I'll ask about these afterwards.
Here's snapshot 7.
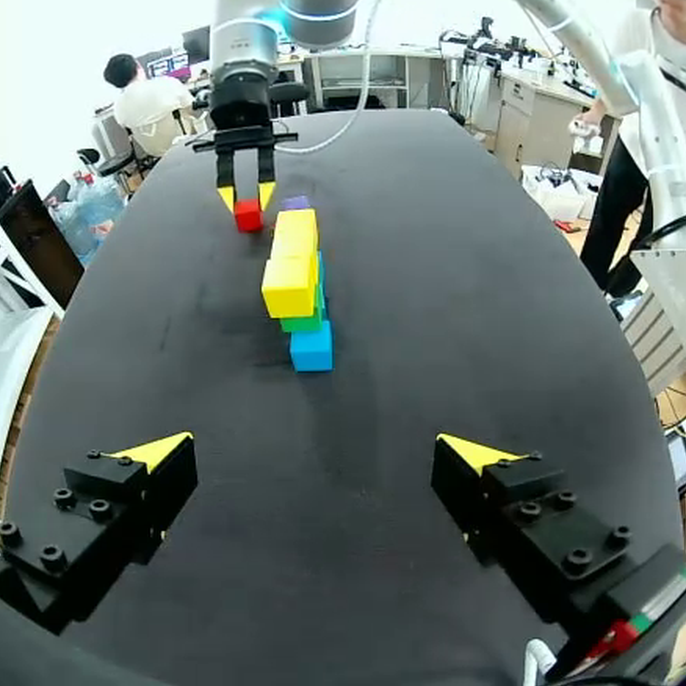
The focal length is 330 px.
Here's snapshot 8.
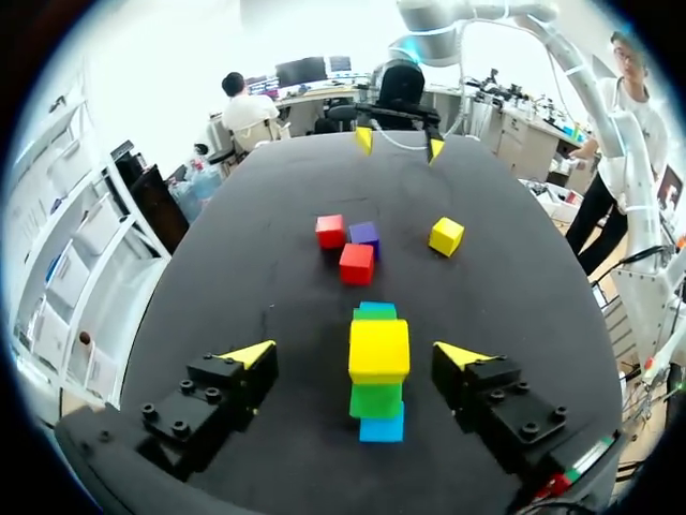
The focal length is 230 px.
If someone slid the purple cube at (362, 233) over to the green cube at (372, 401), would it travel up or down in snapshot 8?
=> down
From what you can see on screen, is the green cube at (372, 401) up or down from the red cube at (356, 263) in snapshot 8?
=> down
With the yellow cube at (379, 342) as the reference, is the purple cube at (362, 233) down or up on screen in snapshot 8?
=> up
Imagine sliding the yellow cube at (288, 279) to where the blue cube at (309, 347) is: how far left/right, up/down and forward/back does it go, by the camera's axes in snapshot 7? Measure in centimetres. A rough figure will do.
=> right: 1, down: 5 and forward: 4
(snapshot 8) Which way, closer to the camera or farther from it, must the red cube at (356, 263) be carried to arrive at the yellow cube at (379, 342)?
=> closer
